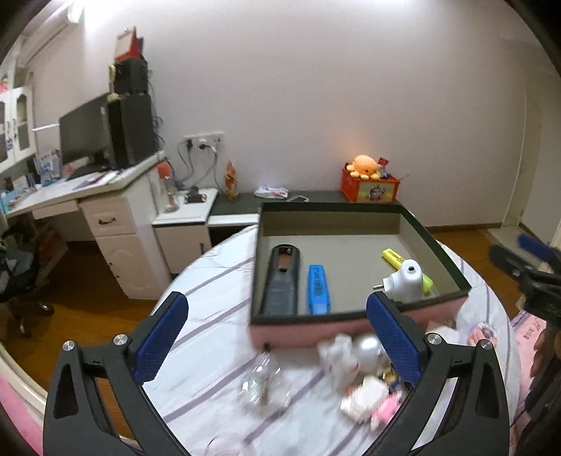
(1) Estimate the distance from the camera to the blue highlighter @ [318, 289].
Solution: approx. 254 mm
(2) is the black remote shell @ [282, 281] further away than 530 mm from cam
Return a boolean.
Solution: false
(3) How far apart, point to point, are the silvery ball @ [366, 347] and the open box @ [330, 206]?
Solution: approx. 255 mm
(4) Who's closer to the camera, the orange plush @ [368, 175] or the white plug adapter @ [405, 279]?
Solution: the white plug adapter
